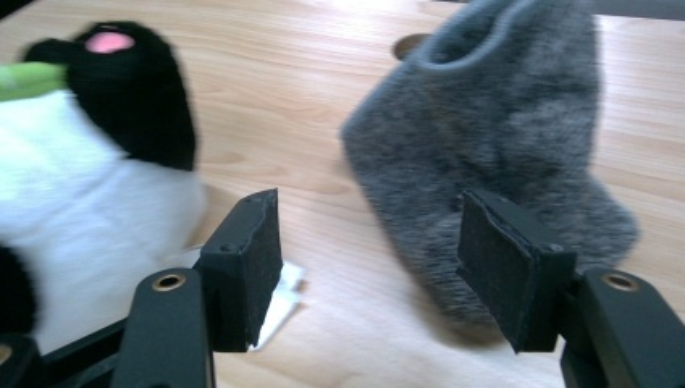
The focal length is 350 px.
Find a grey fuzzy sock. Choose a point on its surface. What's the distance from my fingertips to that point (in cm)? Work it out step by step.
Where the fingertips would meet: at (369, 214), depth ~ 11.2 cm
Grey fuzzy sock: at (503, 146), depth ~ 14.7 cm
Forward = object depth - fingertip depth = 14.7 - 11.2 = 3.5 cm
Right of the fingertips ~ 5.9 cm
Down from the fingertips ~ -2.6 cm
Distance = sqrt(forward**2 + right**2 + down**2) = sqrt(3.5**2 + 5.9**2 + (-2.6)**2) = 7.3 cm
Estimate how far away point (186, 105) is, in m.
0.182
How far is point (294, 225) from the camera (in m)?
0.216
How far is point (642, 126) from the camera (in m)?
0.226
